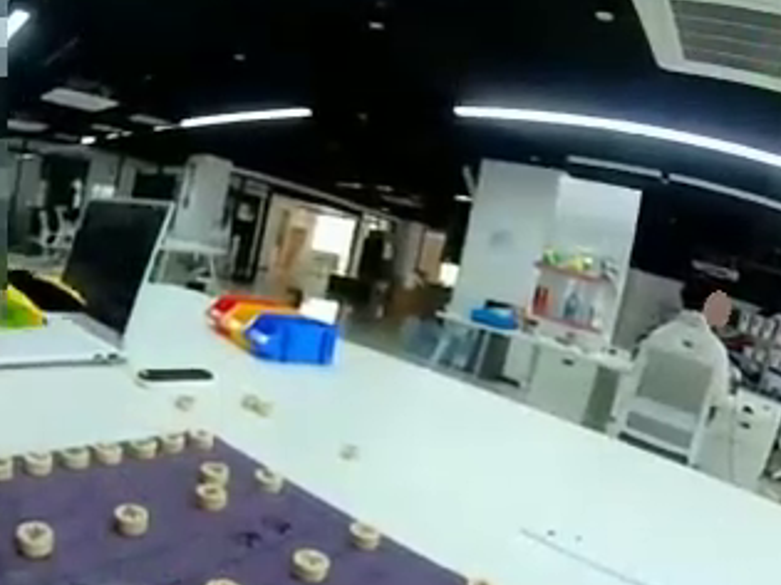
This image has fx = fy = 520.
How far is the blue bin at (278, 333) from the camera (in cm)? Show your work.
Actual size ≈ 18.2 cm
Opposite edges: (246, 332), (335, 342)
Apparent size = √((335 − 246)² + (342 − 332)²) = 90 px
Distance from the camera = focal length × actual size ÷ apparent size = 520 × 18.2 ÷ 90 = 105.2 cm
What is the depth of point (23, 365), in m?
0.67
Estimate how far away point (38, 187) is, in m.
4.98
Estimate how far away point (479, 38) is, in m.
2.71
